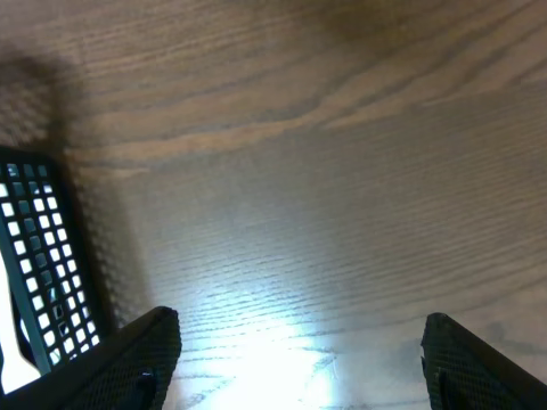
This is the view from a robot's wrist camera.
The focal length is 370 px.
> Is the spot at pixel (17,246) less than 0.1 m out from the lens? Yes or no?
no
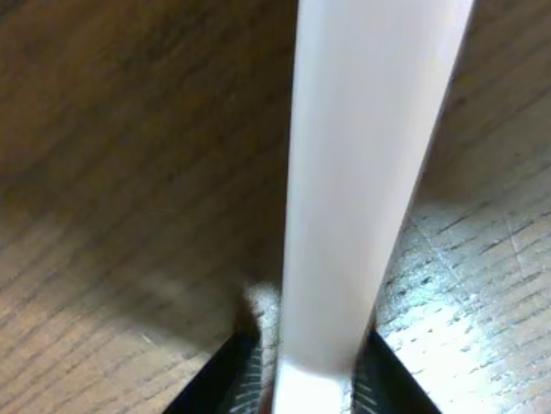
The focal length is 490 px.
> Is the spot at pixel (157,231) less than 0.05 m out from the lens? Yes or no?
no
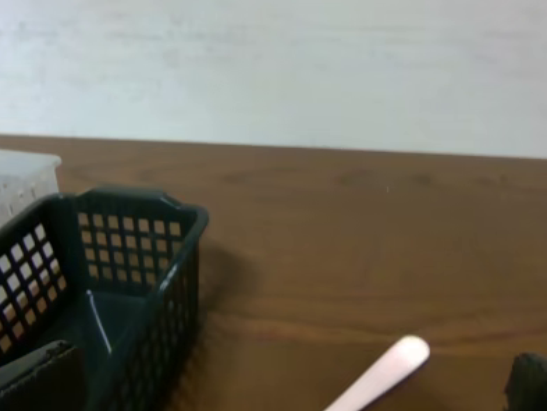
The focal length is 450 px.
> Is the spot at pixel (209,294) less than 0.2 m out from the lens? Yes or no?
no
